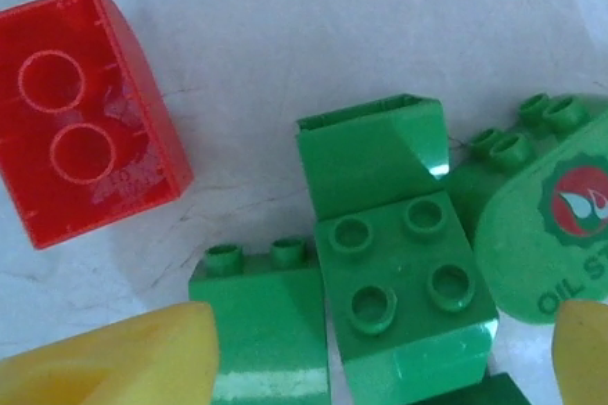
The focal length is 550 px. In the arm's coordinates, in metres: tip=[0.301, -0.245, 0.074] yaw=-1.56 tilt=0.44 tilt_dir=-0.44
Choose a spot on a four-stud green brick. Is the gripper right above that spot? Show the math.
Four-stud green brick: pixel (402, 297)
Going straight down, the gripper lands at: (372, 306)
Error right in the picture ≈ 0.007 m
Error up in the picture ≈ 0.000 m
Picture right, in the arm's axes = (cos(yaw), sin(yaw)) = (cos(-1.56), sin(-1.56)) = (0.011, -1.000)
Picture up, in the arm's axes = (-sin(yaw), cos(yaw)) = (1.000, 0.011)
Move = error right * picture right + error up * picture up = 0.007 * (0.011, -1.000) + 0.000 * (1.000, 0.011) = (0.000, -0.007) m
Goal = tip + move = (0.301, -0.245) + (0.000, -0.007) = (0.301, -0.252) m
Distance to move = sqrt(0.000^2 + (-0.007)^2) = 0.007 m
Lined up (within 0.02 m)? 0.007 < 0.02, so yes
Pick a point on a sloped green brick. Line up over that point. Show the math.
Sloped green brick: pixel (266, 323)
Going straight down, the gripper lands at: (372, 306)
Error right in the picture ≈ -0.020 m
Error up in the picture ≈ -0.015 m
Picture right, in the arm's axes = (cos(yaw), sin(yaw)) = (cos(-1.56), sin(-1.56)) = (0.011, -1.000)
Picture up, in the arm's axes = (-sin(yaw), cos(yaw)) = (1.000, 0.011)
Move = error right * picture right + error up * picture up = -0.020 * (0.011, -1.000) + (-0.015) * (1.000, 0.011) = (-0.015, 0.020) m
Goal = tip + move = (0.301, -0.245) + (-0.015, 0.020) = (0.286, -0.225) m
Distance to move = sqrt((-0.015)^2 + 0.020^2) = 0.025 m
Already lined up (within 0.02 m)? 0.025 >= 0.02, so no
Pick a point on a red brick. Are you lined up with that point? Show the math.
Red brick: pixel (67, 114)
Going straight down, the gripper lands at: (372, 306)
Error right in the picture ≈ -0.061 m
Error up in the picture ≈ 0.037 m
Picture right, in the arm's axes = (cos(yaw), sin(yaw)) = (cos(-1.56), sin(-1.56)) = (0.011, -1.000)
Picture up, in the arm's axes = (-sin(yaw), cos(yaw)) = (1.000, 0.011)
Move = error right * picture right + error up * picture up = -0.061 * (0.011, -1.000) + 0.037 * (1.000, 0.011) = (0.036, 0.061) m
Goal = tip + move = (0.301, -0.245) + (0.036, 0.061) = (0.337, -0.184) m
Distance to move = sqrt(0.036^2 + 0.061^2) = 0.071 m
Lined up (within 0.02 m)? 0.071 >= 0.02, so no
